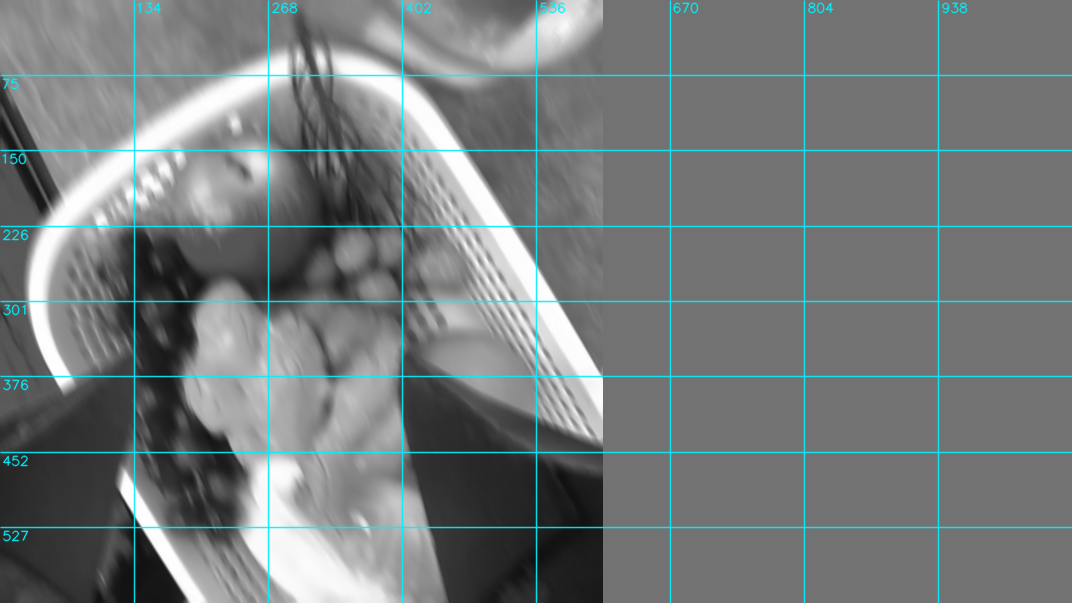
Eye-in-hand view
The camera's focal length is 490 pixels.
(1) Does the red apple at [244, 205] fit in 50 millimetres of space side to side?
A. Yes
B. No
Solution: B
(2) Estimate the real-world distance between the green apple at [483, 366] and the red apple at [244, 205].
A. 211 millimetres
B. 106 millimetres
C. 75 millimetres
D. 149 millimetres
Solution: D
